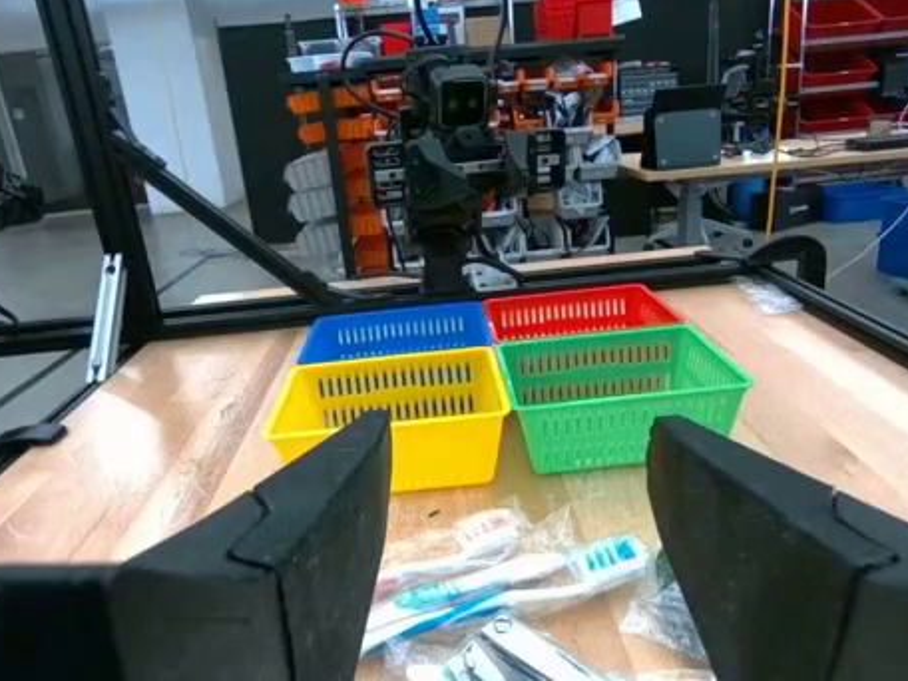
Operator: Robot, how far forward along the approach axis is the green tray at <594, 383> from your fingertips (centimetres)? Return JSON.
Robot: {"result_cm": 36.5}
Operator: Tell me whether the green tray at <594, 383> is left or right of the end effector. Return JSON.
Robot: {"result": "right"}
